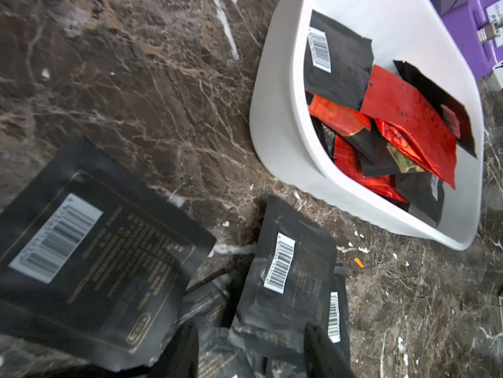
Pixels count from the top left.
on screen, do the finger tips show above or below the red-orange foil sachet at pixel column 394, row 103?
Below.
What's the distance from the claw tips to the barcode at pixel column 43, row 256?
0.097 metres.
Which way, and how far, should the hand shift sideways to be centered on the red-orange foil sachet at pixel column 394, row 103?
Right 0.107 metres.
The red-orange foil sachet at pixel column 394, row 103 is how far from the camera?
0.182 metres.
